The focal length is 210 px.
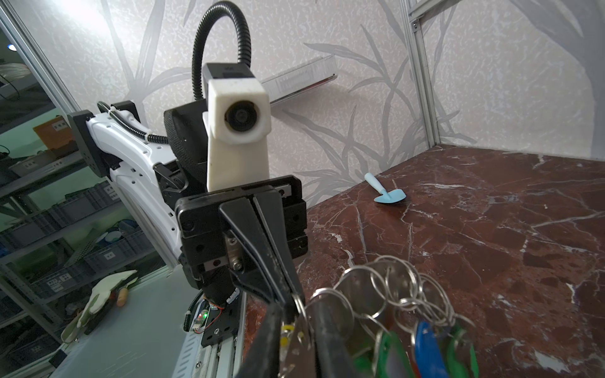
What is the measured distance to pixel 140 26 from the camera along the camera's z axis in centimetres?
58.7

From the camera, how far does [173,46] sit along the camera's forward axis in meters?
0.610

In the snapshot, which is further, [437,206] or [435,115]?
[435,115]

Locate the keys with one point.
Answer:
[287, 337]

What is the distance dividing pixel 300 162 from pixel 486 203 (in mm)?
507

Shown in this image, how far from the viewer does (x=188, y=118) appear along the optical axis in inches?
7.85

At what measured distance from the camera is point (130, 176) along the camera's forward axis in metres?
0.375

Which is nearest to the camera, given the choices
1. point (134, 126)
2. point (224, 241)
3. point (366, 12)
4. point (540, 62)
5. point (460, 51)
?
point (224, 241)

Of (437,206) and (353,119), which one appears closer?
(437,206)

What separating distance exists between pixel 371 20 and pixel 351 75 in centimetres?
15.8

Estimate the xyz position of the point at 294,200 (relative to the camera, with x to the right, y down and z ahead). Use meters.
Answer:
(-0.001, 0.008, 0.194)

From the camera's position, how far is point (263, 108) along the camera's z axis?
128 millimetres

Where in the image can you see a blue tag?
(424, 340)

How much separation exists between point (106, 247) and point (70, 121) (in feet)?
6.625

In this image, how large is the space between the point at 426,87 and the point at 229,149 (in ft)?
2.661

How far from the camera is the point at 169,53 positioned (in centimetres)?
61.4

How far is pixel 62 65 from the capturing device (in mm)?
581

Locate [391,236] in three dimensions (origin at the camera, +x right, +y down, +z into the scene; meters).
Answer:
(0.200, 0.089, 0.439)

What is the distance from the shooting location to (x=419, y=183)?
0.564 m
